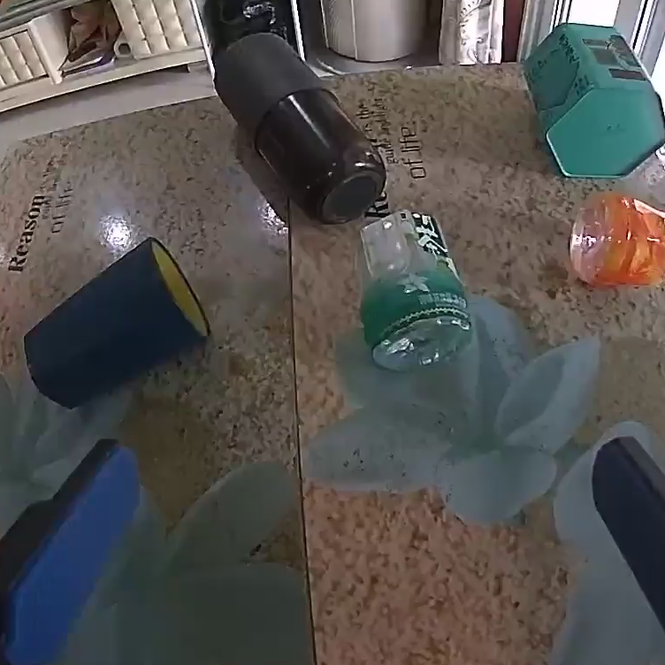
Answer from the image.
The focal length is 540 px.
The maximum extent of the green bottle at [416, 321] is roughly 9.2 cm.
The span of the green bottle at [416, 321] from edge to edge is 5.6 cm.
Measured point to point, the teal hexagonal box at [592, 94] and the green bottle at [416, 321] are 20.7 cm apart.
In camera coordinates, the teal hexagonal box at [592, 94] has a depth of 33.8 cm.
